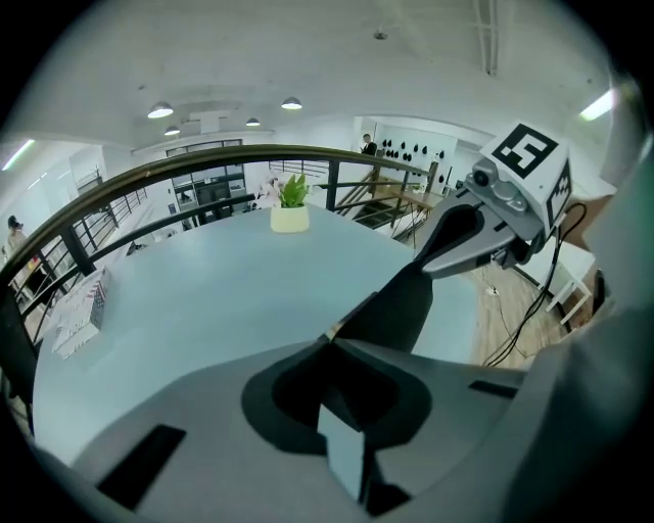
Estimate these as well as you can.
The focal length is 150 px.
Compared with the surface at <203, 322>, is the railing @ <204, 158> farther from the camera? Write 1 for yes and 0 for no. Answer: 1
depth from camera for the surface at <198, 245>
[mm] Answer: 364mm
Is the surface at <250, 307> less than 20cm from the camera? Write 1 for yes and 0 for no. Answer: 0
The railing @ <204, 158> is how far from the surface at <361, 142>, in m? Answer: 4.663m
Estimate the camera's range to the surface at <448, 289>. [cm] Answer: 31.6cm
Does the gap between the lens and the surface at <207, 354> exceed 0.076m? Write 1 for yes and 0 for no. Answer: 1
